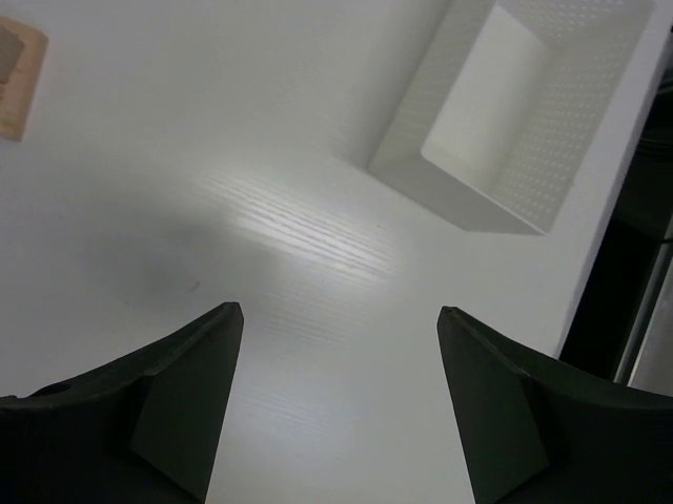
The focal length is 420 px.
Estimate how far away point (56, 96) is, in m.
0.288
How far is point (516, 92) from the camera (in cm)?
39.6
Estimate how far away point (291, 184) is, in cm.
34.2
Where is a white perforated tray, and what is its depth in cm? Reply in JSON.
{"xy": [421, 138], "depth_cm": 28.1}
